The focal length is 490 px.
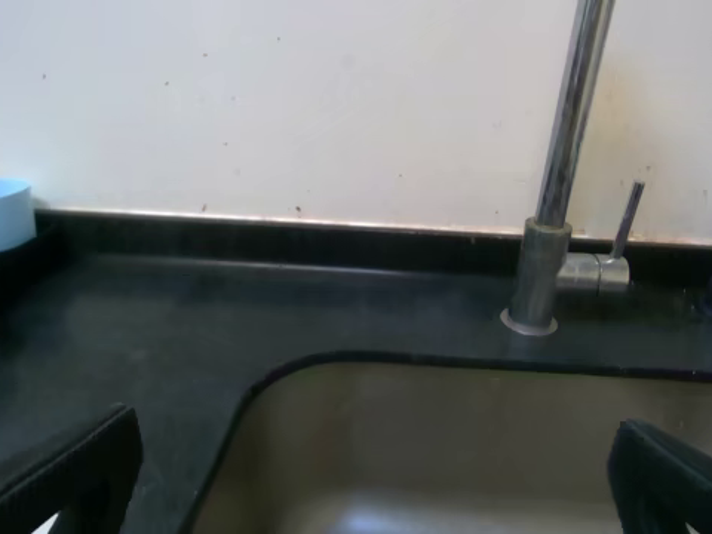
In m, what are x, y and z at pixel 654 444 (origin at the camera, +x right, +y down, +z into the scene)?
(0.052, 0.031, 0.080)

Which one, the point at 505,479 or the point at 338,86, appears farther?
the point at 338,86

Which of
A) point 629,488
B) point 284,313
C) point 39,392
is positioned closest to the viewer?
point 629,488

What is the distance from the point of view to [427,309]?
420mm

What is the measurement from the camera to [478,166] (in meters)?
0.454

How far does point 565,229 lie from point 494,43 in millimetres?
173

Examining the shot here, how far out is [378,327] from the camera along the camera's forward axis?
0.398 m

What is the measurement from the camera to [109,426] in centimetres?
8.8

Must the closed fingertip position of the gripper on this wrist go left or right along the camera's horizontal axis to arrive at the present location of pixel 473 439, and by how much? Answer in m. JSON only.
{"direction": "right", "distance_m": 0.081}

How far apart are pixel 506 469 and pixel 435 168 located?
0.269 meters

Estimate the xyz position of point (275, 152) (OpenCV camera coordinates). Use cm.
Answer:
(-7.6, -11.0, 46.9)

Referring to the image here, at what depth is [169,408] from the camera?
1.050 feet

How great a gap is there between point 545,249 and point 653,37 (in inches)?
8.31

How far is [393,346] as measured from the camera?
0.374m

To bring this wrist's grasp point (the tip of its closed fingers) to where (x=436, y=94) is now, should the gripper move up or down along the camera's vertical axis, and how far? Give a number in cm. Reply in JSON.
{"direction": "up", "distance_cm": 18.5}

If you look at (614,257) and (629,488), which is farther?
(614,257)

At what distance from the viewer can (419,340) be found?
15.02 inches

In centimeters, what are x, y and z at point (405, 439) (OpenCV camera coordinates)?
(3.7, 12.8, 35.4)

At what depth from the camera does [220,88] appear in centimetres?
45.0

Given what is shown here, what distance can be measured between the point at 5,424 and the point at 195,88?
0.307m

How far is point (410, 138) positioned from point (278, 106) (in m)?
0.125

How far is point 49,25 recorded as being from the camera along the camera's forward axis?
44.5 cm

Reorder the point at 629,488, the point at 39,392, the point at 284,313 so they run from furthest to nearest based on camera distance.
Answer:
the point at 284,313
the point at 39,392
the point at 629,488

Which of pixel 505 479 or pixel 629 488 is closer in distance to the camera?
pixel 629 488

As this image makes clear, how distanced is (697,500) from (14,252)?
51.9 cm

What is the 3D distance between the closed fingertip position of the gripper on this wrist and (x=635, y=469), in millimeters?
48

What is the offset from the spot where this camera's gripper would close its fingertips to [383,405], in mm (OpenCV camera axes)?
(15, 73, 261)
